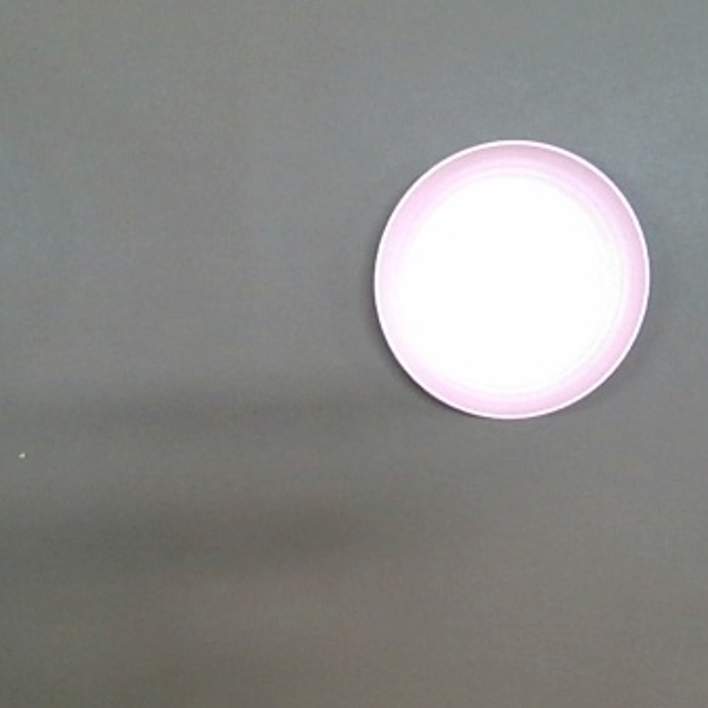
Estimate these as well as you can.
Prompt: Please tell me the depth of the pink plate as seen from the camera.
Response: 0.589 m.

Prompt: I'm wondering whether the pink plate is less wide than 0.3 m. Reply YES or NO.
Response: YES.

